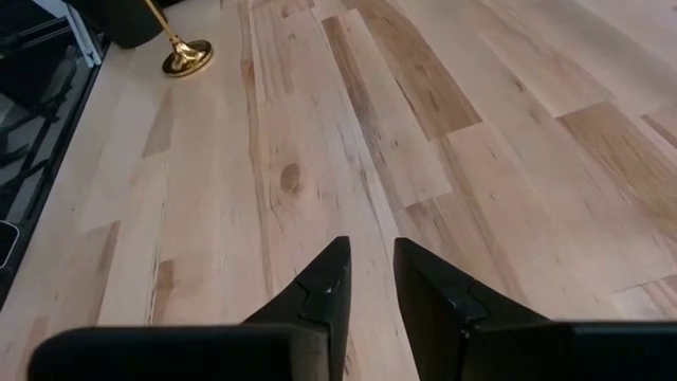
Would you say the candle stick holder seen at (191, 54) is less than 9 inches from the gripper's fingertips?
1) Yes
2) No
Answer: 2
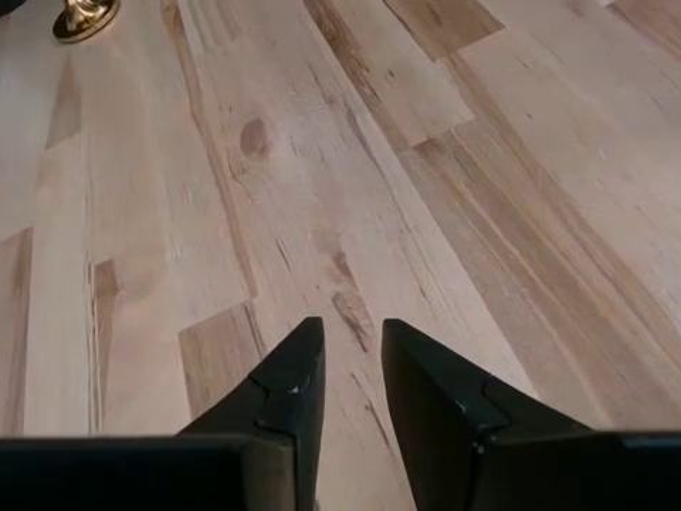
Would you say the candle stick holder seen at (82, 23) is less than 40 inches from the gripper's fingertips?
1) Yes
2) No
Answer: 1
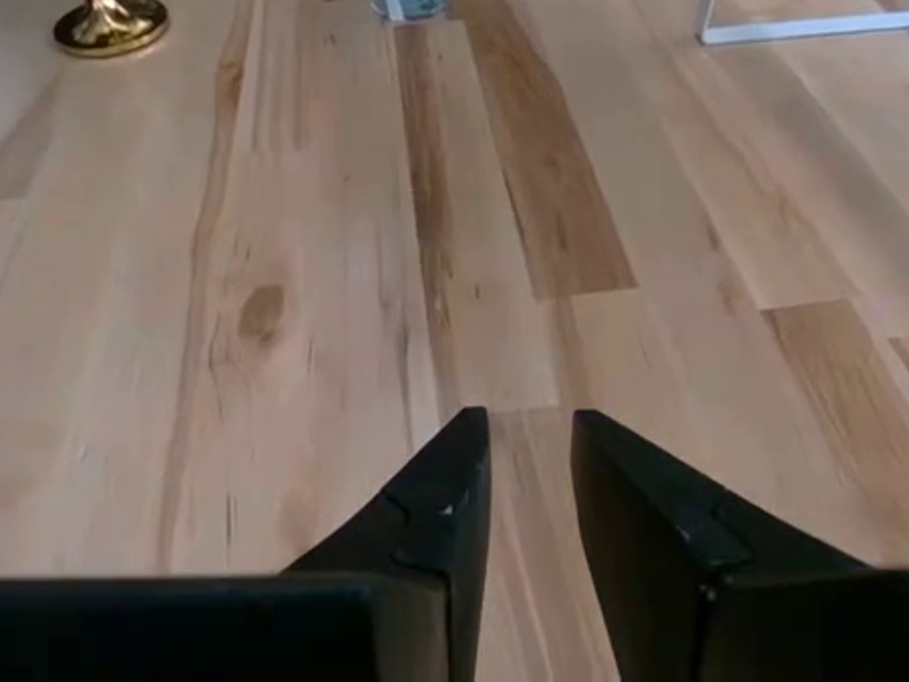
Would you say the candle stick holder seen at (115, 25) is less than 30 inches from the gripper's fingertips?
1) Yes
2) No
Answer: 1
